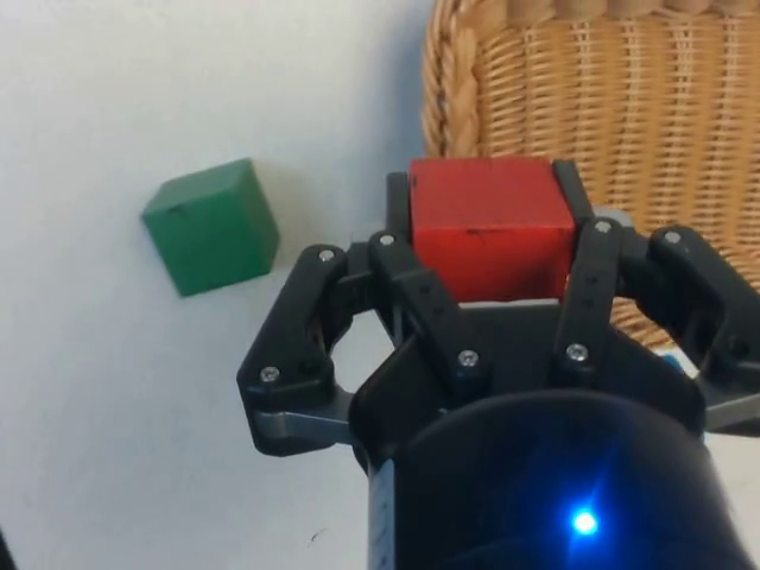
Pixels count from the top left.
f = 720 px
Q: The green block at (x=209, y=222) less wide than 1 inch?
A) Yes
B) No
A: B
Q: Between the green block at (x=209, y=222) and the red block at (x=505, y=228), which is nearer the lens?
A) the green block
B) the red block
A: B
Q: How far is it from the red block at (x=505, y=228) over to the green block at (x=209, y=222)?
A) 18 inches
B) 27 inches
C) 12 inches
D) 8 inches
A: D
